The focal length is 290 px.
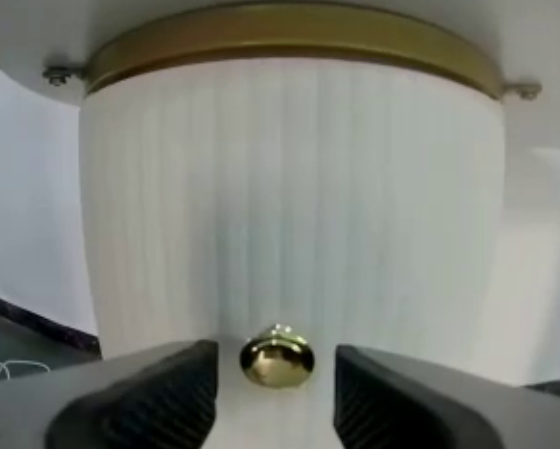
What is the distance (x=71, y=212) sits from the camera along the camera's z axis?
0.79 m

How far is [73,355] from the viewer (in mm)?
912

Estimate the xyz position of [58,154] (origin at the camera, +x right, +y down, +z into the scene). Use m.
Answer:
(-0.697, -0.210, 0.756)

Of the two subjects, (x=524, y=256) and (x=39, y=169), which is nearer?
(x=524, y=256)

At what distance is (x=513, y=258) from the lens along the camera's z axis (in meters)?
0.60

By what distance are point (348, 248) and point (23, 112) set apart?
3.878ft

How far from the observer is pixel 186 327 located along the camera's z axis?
4.15 inches

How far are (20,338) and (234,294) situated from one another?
1.45 m

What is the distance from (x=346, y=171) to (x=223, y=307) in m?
0.06

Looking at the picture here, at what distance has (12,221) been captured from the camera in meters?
0.88

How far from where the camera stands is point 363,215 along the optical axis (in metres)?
0.10

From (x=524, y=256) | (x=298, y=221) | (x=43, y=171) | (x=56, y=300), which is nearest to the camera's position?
(x=298, y=221)

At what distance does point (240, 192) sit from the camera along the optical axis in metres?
0.09

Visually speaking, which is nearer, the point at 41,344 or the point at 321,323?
the point at 321,323

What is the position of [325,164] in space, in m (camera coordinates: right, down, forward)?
(0.015, -0.020, 0.092)

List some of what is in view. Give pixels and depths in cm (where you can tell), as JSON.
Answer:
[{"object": "white fluted pedestal", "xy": [292, 192], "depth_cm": 9.4}, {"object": "round gold knob", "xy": [277, 361]}]

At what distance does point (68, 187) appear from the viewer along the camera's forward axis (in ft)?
2.54

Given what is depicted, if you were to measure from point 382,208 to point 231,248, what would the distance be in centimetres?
5.4
